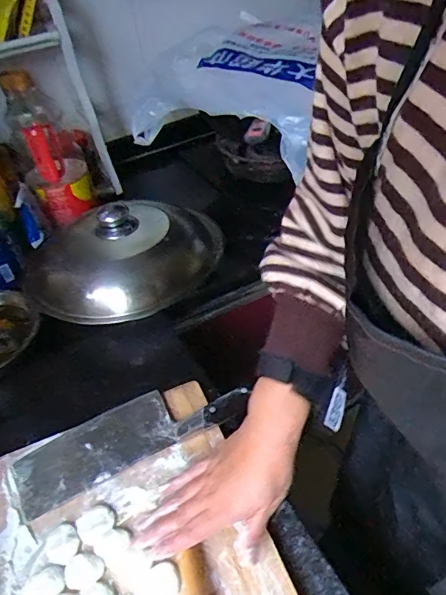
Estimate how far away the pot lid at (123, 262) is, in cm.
68.9
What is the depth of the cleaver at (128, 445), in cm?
53.0
